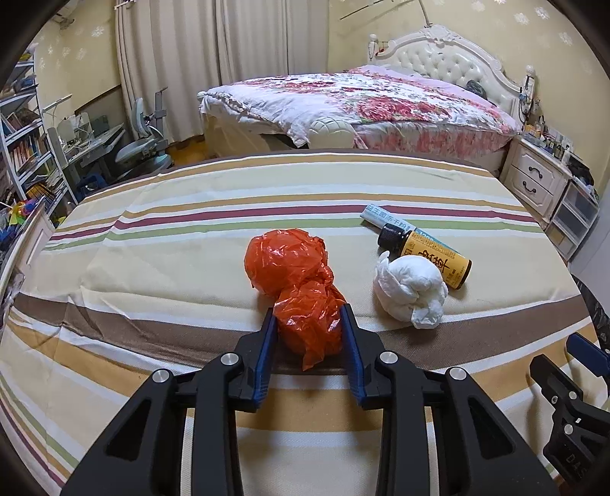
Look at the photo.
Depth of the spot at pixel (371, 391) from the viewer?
Roughly 0.062 m.
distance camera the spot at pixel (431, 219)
That's 0.197 m.
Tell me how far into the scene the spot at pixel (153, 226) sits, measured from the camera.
Roughly 0.206 m from the viewpoint.
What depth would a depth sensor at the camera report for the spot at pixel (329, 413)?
The depth is 0.098 m.
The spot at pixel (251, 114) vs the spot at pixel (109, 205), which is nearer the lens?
The spot at pixel (109, 205).
